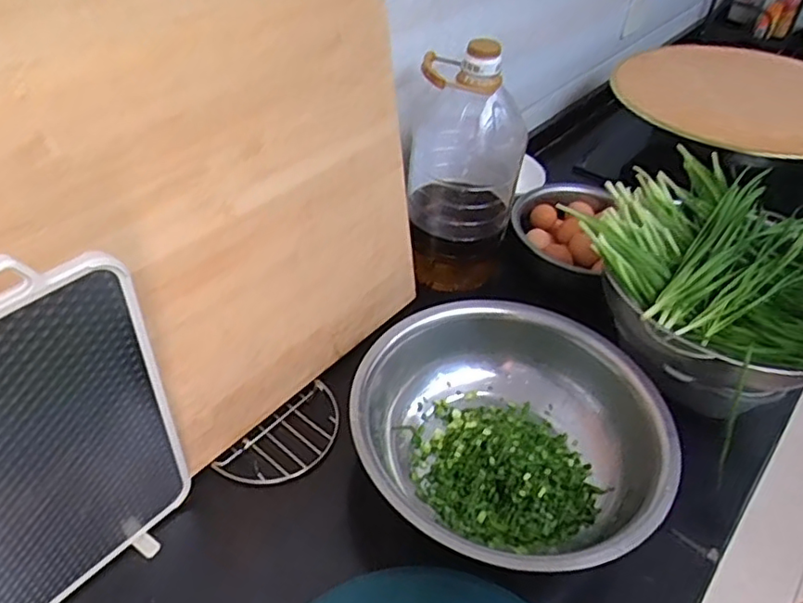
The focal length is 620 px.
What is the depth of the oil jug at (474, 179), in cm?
88.2
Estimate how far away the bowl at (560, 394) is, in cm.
70.5
